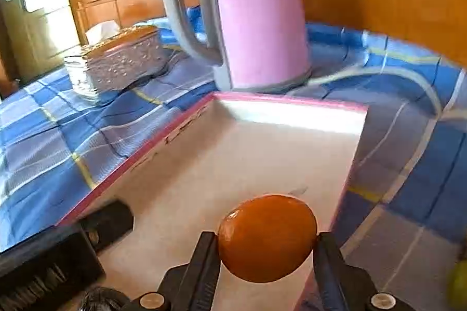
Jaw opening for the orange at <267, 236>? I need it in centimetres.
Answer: 3.9 cm
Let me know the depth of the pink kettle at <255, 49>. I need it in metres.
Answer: 0.389 m
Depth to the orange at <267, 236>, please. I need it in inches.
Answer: 4.4 in
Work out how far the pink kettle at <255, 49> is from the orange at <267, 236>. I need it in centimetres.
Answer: 32.2 cm
